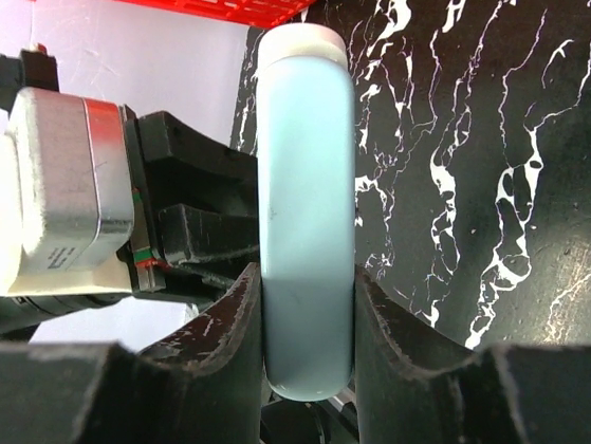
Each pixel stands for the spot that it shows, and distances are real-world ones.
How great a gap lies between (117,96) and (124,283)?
397 millimetres

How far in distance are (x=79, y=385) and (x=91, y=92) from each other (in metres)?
0.511

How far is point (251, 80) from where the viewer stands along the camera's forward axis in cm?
49.8

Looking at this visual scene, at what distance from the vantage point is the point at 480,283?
268mm

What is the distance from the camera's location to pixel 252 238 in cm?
19.3

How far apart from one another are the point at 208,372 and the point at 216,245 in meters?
0.105

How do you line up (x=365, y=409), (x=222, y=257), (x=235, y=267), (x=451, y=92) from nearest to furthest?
(x=365, y=409) < (x=222, y=257) < (x=235, y=267) < (x=451, y=92)

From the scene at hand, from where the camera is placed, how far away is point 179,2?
1.210ft

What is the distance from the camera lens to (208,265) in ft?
0.580

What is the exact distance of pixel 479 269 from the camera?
0.883ft

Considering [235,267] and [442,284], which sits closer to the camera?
[235,267]

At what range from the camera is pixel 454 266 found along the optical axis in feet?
0.933

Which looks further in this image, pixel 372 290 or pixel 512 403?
pixel 372 290

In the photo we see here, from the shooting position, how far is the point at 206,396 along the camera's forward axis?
6.6cm

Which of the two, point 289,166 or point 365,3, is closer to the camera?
point 289,166

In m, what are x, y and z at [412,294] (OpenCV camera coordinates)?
(0.090, 0.055, 0.312)

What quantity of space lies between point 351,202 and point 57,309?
6.12 inches

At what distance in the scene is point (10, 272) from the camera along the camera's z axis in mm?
135

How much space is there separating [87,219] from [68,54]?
16.43 inches

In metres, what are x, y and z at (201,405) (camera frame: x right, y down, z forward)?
(-0.014, 0.027, 0.062)

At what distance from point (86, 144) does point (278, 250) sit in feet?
0.206

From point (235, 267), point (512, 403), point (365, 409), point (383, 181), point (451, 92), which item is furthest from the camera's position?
point (383, 181)

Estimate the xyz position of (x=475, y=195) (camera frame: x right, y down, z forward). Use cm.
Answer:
(12.0, -1.8, 27.1)
